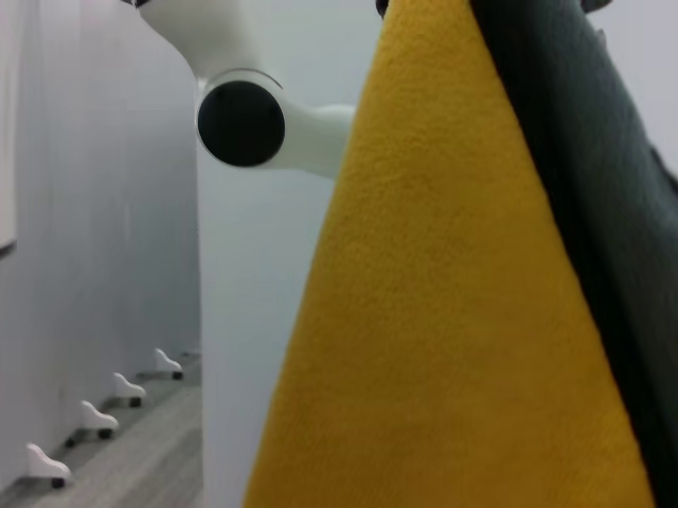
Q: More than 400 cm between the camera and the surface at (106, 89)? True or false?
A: false
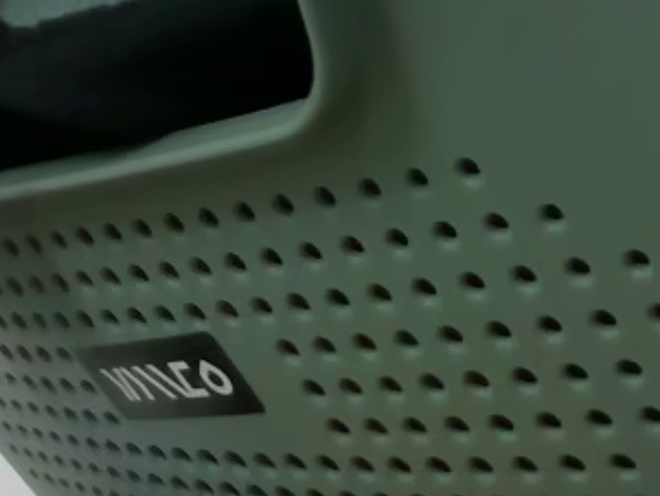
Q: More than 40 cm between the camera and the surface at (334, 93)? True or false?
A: false
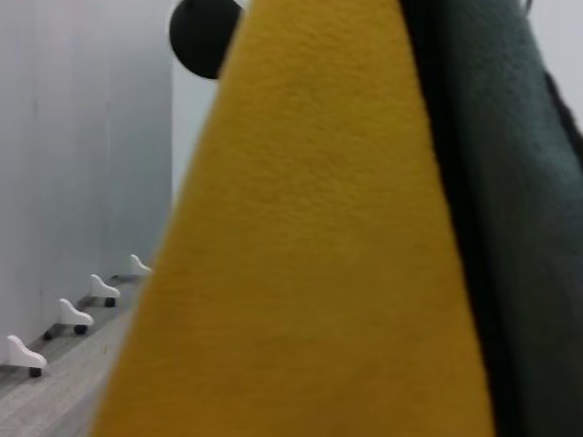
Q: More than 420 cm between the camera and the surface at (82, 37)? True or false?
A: false
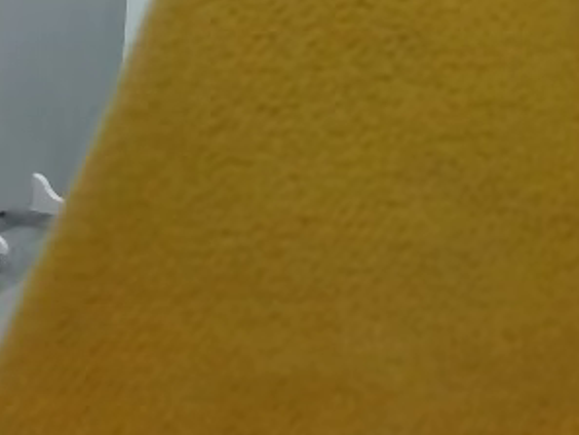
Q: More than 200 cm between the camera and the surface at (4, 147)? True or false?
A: true
